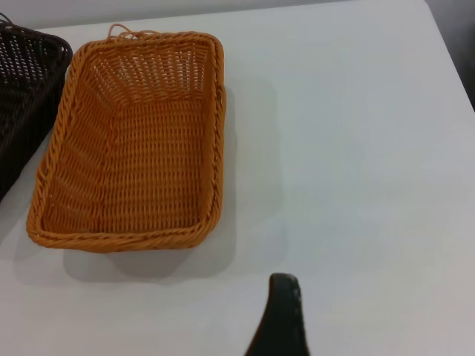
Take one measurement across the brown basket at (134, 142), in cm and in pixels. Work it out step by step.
True span ≈ 20.3 cm
Edge pixels: (53, 132), (223, 150)
Span in the image = √((223 - 53)² + (150 - 132)²) = 171 px
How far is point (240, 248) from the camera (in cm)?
51.4
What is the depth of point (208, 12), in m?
0.785
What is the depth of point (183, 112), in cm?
63.0
